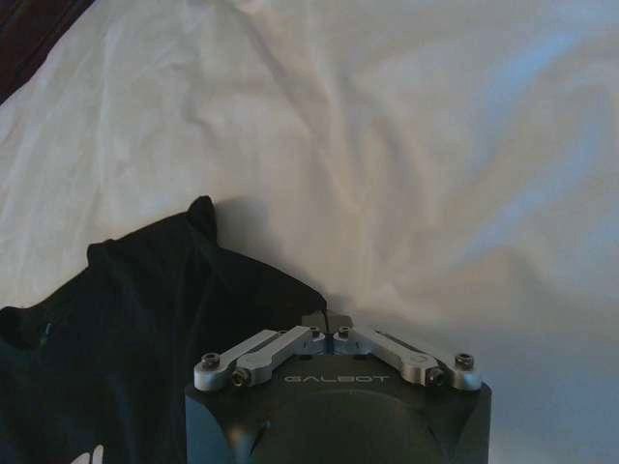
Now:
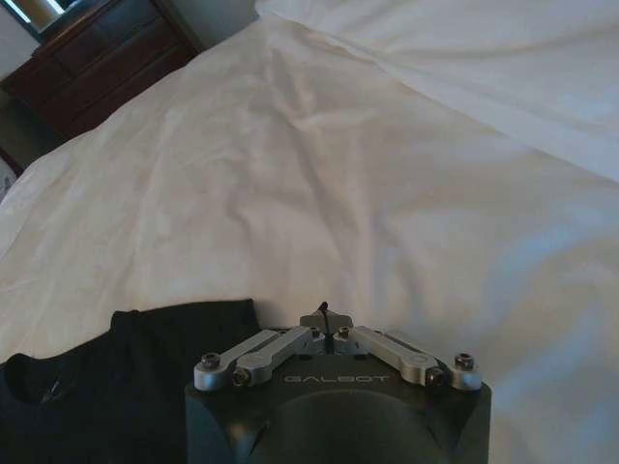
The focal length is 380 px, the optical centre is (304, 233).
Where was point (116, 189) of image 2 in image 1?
[69, 128]
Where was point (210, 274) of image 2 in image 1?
[178, 185]
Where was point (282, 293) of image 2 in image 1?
[255, 185]
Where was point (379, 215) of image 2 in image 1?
[346, 76]
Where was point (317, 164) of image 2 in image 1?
[273, 43]
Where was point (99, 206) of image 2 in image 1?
[55, 149]
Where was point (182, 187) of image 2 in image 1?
[134, 105]
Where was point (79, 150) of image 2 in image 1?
[24, 99]
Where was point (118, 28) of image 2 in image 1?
out of view
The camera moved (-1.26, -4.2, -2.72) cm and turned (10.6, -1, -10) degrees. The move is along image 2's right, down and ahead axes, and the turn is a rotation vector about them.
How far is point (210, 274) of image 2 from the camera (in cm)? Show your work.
In image 1: (178, 185)
Lens distortion: small
Corrected for the turn = (178, 185) rotated by (-10.6, 1, 10) degrees = (191, 235)
Shift in y = 235 - 274 = -39 px
Pixels from centre = 235 - 233 = 2 px
Depth = (focal length * move down - pixels from centre * move ahead) / shift = (380 * (-4.2) - 2 * (-2.72)) / (-39) = (-1596 - (-5.44)) / (-39) = -1590.56 / (-39) = 40.8 cm
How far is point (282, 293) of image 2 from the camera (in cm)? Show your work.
In image 1: (255, 185)
Lens distortion: small
Corrected for the turn = (255, 185) rotated by (-10.6, 1, 10) degrees = (265, 248)
Shift in y = 248 - 293 = -45 px
Pixels from centre = 248 - 233 = 15 px
Depth = (focal length * move down - pixels from centre * move ahead) / shift = (380 * (-4.2) - 15 * (-2.72)) / (-45) = (-1596 - (-40.8)) / (-45) = -1555.2 / (-45) = 34.6 cm
